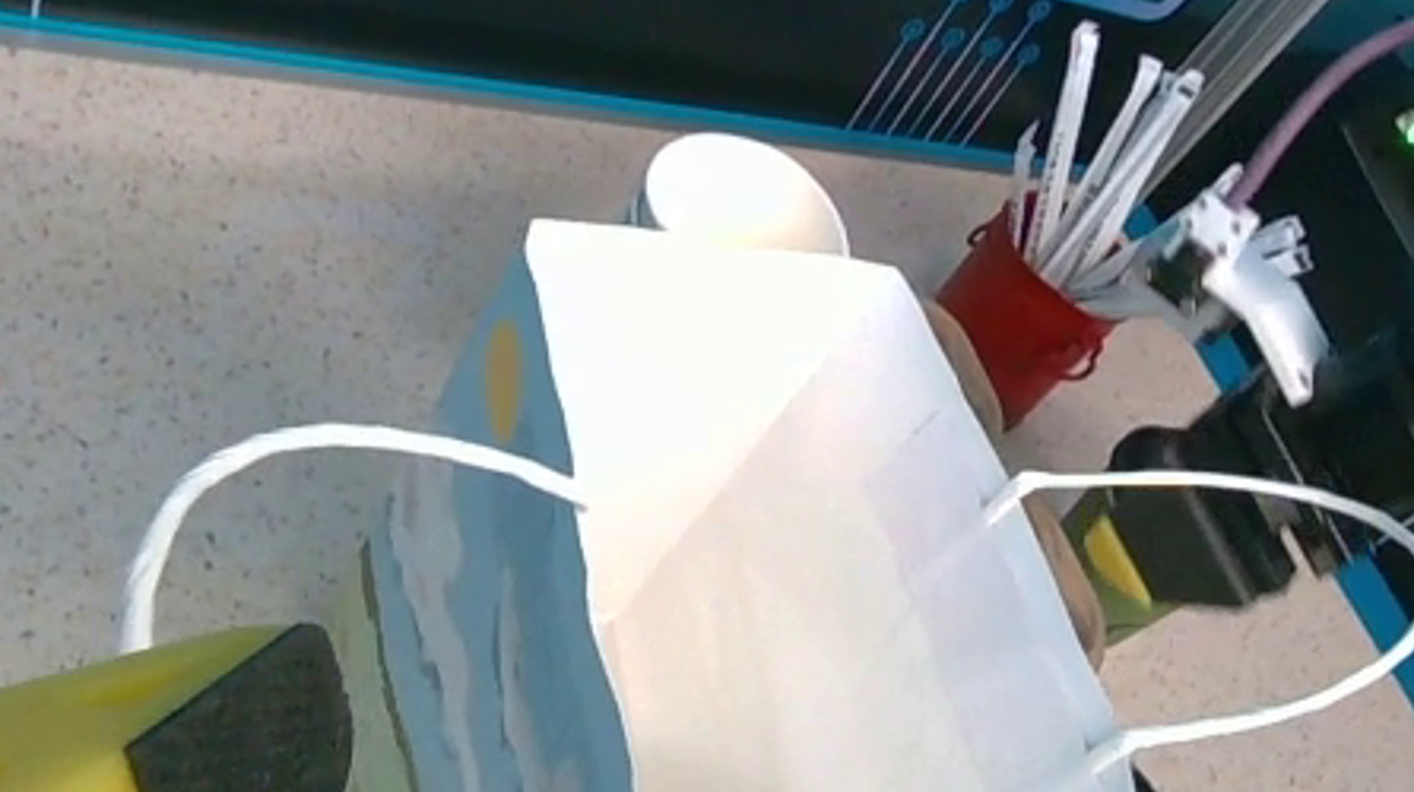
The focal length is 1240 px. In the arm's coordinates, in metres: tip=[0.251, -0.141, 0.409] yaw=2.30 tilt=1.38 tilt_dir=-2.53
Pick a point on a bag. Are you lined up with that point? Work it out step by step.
Bag: pixel (791, 594)
Going straight down, the gripper lands: below the picture
Offset right in the picture ≈ 0.092 m
Offset up in the picture ≈ 0.174 m
Picture right, in the arm's axes = (cos(yaw), sin(yaw)) = (cos(2.30), sin(2.30)) = (-0.666, 0.746)
Picture up, in the arm's axes = (-sin(yaw), cos(yaw)) = (-0.746, -0.666)
Move = offset right × picture right + offset up × picture up = 0.092 × (-0.666, 0.746) + 0.174 × (-0.746, -0.666) = (-0.191, -0.047) m
Goal = tip + move = (0.251, -0.141) + (-0.191, -0.047) = (0.060, -0.188) m
Length of the move = √((-0.191)² + (-0.047)²) = 0.197 m
Lined up (within 0.02 m)? 0.197 ≥ 0.02, so no
